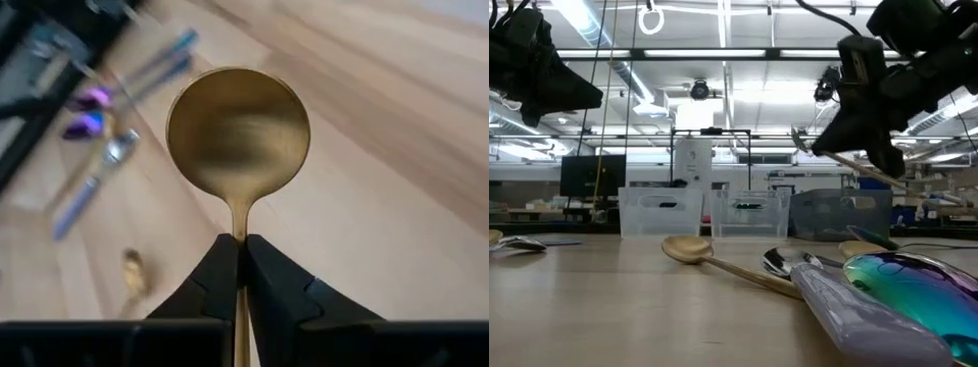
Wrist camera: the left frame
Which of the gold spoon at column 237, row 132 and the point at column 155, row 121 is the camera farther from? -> The point at column 155, row 121
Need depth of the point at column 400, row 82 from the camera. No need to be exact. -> 23 cm
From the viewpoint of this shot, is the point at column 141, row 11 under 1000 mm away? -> Yes
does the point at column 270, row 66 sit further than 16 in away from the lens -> No
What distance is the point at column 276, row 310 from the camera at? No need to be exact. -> 7 cm
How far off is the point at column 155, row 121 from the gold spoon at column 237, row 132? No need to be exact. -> 28 cm
